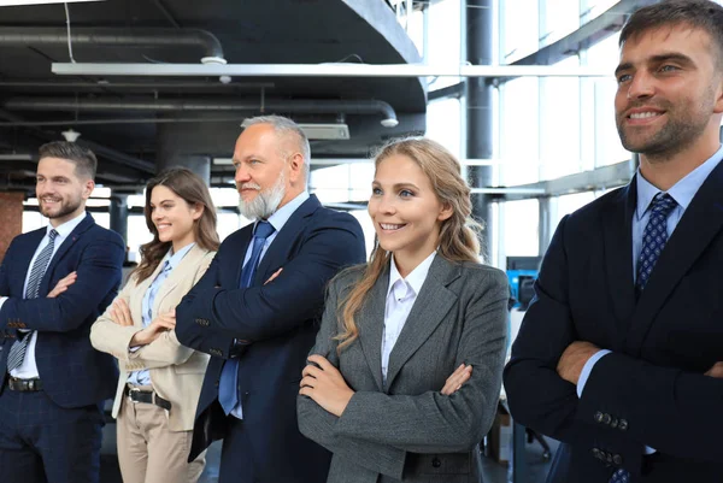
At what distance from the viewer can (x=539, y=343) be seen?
1449mm

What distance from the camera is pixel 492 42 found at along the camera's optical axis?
7410 mm

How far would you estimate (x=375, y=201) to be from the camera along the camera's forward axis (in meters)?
1.83

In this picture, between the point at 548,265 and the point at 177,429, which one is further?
the point at 177,429

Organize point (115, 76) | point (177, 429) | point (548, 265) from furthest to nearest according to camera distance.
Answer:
point (115, 76) > point (177, 429) > point (548, 265)

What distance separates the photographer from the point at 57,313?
8.60ft

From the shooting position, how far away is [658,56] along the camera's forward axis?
1264mm

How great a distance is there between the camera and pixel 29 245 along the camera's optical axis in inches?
116

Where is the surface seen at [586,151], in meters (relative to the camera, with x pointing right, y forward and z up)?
(2.94, 8.59, 1.18)

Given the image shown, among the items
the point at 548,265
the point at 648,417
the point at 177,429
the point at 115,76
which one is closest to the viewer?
the point at 648,417

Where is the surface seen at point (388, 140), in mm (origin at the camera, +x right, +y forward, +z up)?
(82, 1979, 305)

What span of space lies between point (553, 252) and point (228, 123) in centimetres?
1072

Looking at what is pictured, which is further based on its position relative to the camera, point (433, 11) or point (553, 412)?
point (433, 11)

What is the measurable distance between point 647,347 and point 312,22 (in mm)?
6896

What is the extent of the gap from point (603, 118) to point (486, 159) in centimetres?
196

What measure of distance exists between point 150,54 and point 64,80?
9.13ft

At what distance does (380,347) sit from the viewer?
66.2 inches

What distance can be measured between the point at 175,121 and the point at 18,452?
8987 mm

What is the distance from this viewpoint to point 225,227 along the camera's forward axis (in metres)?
21.1

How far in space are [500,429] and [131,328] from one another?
3.65 m

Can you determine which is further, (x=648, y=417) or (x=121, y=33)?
(x=121, y=33)

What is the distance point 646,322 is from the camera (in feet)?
4.03

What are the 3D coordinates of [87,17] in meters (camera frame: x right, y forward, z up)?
(-3.10, 7.43, 2.53)
